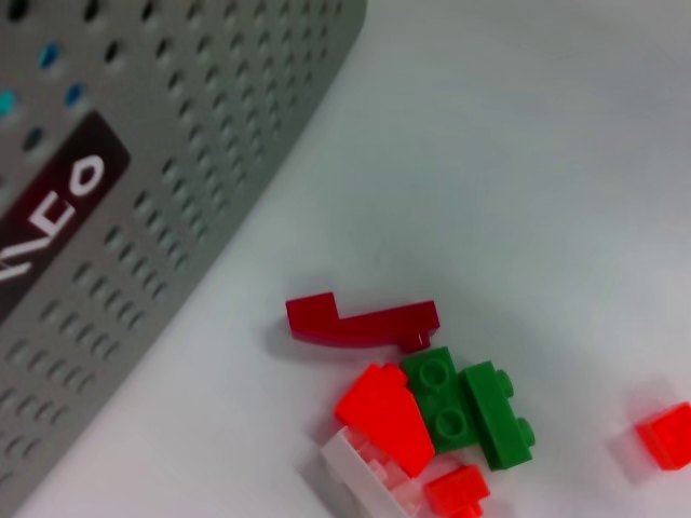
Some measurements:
**What is the distance between the camera and pixel [429, 349]? In inches, please. No need to be exact. Write numbers in words.**
nine inches

**which one closer to camera, pixel [161, 309] or pixel [95, 263]?**
pixel [95, 263]

**Is the camera closer to pixel [178, 471] than to pixel [342, 176]? Reply YES or NO.**
YES

**Distance from pixel [429, 349] to pixel [342, 176]? In inches, please. No need to be exact. Write numbers in words.**
three inches

